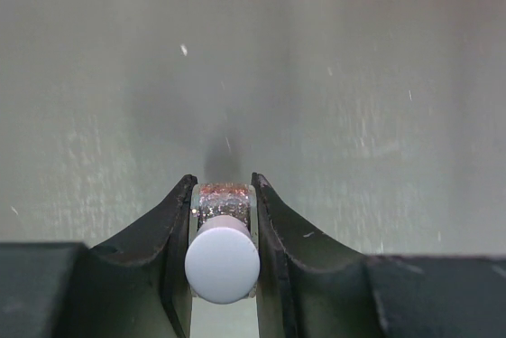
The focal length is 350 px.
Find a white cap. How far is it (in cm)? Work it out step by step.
Pixel: (222, 258)
Opposite edges: (187, 277), (254, 245)
Apparent size = √((254 - 187)² + (277 - 245)²) = 74 px
Physical size ≈ 1.7 cm
Depth = focal length × physical size / apparent size = 350 × 1.7 / 74 = 8.0 cm
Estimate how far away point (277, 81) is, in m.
0.161
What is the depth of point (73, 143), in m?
0.165
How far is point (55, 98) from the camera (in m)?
0.162
